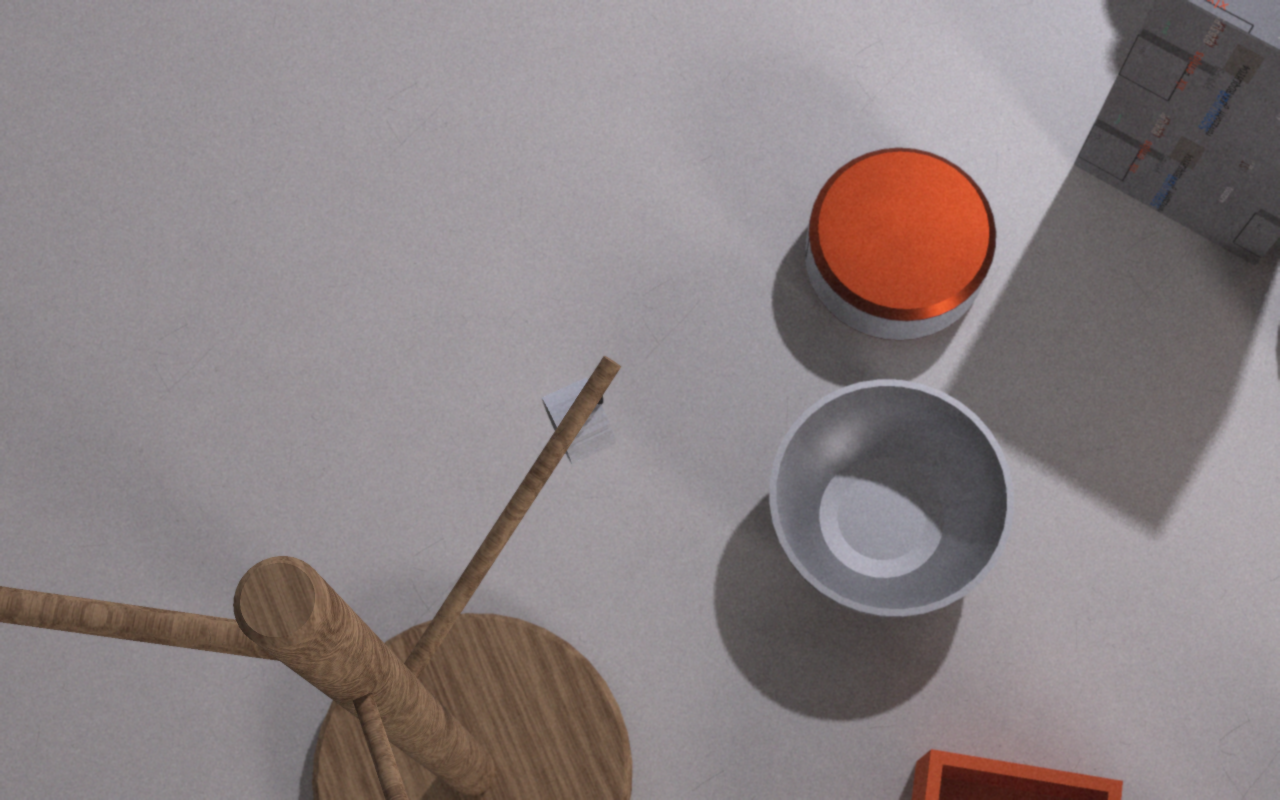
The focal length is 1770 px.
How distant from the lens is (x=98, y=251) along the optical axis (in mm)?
844

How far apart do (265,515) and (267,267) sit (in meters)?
0.121

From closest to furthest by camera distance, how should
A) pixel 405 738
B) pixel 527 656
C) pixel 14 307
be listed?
pixel 405 738 < pixel 527 656 < pixel 14 307

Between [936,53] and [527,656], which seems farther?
[936,53]

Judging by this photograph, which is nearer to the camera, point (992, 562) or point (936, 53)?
point (992, 562)

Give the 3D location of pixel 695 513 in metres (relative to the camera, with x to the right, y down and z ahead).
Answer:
(0.025, 0.051, 0.799)

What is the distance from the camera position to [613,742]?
0.756 meters

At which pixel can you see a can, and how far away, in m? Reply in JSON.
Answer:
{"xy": [899, 243], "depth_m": 0.799}

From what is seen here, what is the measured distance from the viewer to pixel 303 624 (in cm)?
39.0

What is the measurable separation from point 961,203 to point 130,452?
0.397 metres

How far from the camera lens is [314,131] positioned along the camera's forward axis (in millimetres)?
861

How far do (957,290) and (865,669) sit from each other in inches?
6.82

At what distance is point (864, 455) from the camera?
0.800 m

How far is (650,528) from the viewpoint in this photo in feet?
2.617

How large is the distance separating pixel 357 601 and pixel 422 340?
0.412 ft

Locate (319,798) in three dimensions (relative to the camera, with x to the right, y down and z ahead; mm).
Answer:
(-136, 169, 751)

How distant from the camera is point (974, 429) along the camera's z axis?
0.768m

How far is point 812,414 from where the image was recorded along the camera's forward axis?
0.768 m
